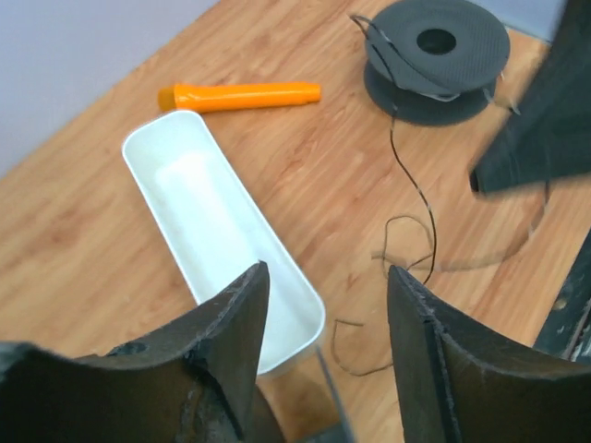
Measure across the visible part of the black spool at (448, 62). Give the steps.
Real span ≈ 18.2 cm
Endpoints: (367, 62), (505, 62)
Span in the image = 505 - 367 = 138 px
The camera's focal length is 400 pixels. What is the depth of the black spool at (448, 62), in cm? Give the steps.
Distance = focal length * real span / span in the image = 400 * 18.2 / 138 = 52.8 cm
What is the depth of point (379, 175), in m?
0.534
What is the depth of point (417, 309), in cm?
10.1
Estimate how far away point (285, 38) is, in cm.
66.7
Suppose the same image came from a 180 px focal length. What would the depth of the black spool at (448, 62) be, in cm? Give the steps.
Distance = focal length * real span / span in the image = 180 * 18.2 / 138 = 23.7 cm
